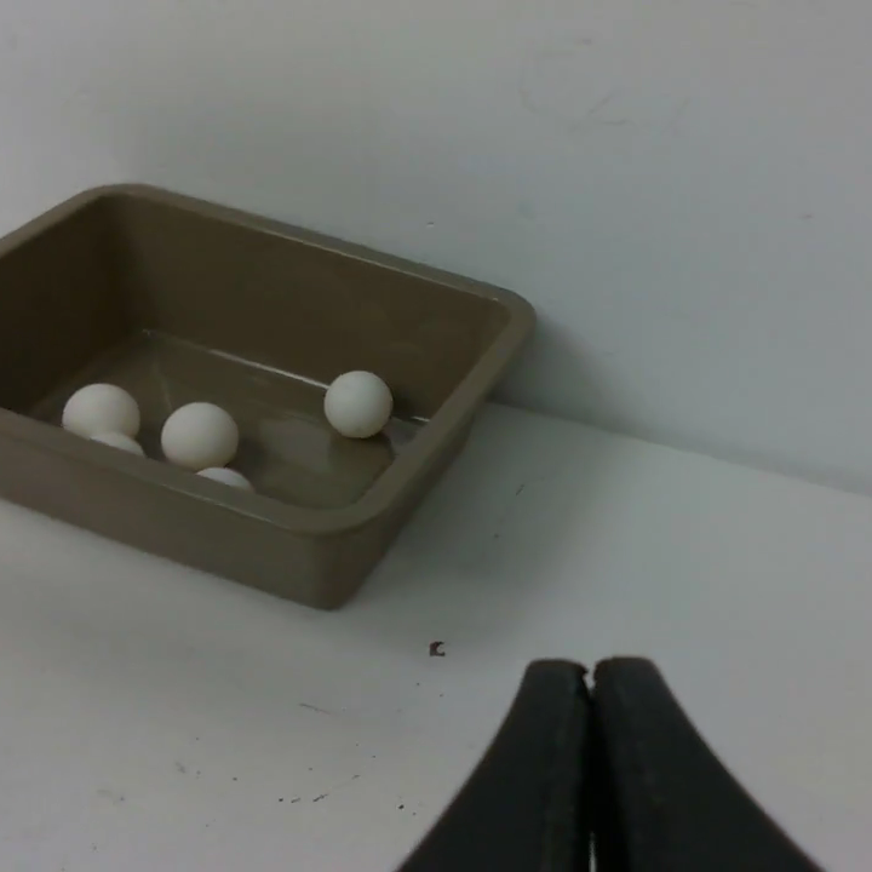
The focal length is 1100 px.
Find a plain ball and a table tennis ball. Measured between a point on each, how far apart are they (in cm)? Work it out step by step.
Plain ball: pixel (102, 407), depth: about 61.0 cm
Table tennis ball: pixel (360, 391), depth: about 64.0 cm
Gap in the image plane: about 13.7 cm
Depth gap = 64.0 - 61.0 = 3.0 cm
Distance = sqrt(gap in the image plane^2 + depth gap^2) = sqrt(13.7^2 + 3.0^2) = 14.0 cm
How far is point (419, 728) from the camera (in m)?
0.506
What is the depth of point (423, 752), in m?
0.495
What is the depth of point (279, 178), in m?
0.662
